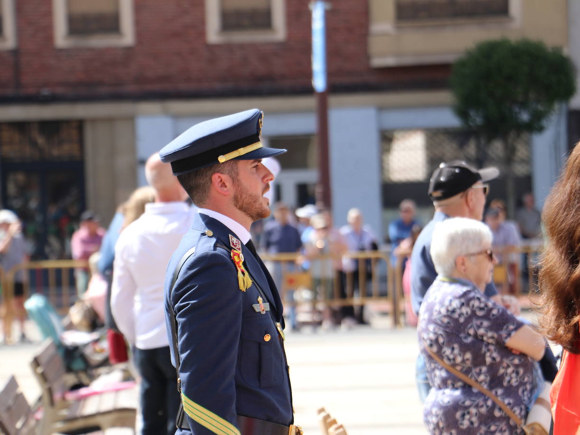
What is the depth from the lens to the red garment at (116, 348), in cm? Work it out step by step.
Edges: (112, 328), (115, 364)
Real span parallel to the image plane ≈ 24.9 cm
Span in the image = sqrt((115 - 112)^2 + (364 - 328)^2) = 36 px
Focal length ≈ 1660 px
Distance from the camera = focal length * real span / span in the image = 1660 * 24.9 / 36 = 1148.2 cm
